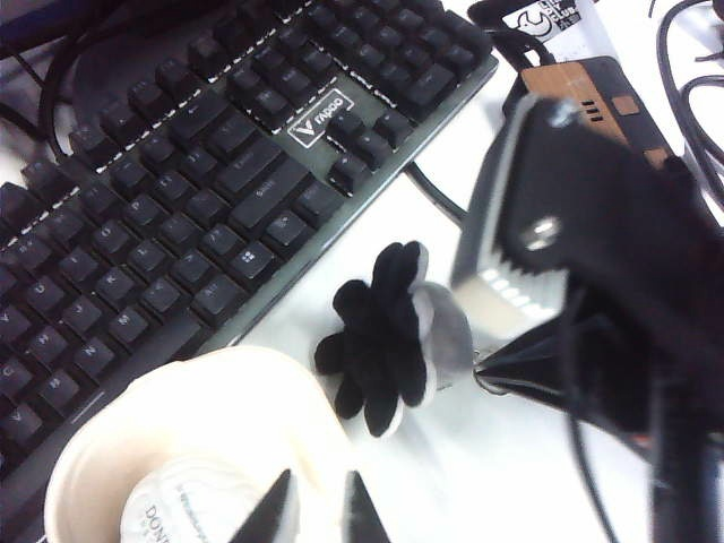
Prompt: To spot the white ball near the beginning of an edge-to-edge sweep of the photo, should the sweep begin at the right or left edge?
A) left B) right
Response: A) left

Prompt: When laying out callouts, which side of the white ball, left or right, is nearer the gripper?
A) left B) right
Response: B) right

